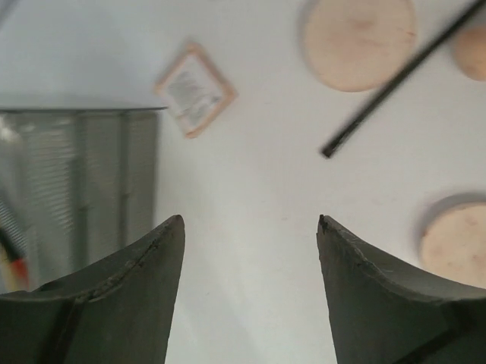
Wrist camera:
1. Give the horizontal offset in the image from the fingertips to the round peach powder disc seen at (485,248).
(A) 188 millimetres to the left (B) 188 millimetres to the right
B
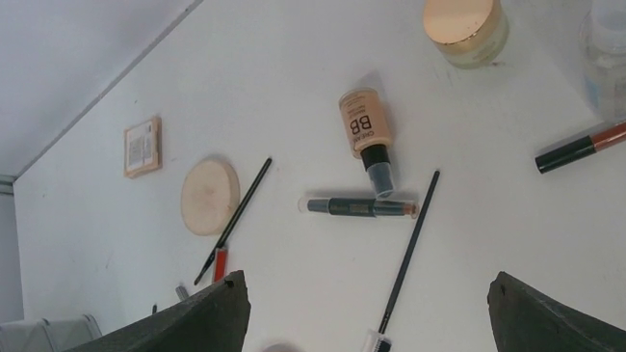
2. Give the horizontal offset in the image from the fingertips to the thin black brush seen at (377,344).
5 millimetres to the right
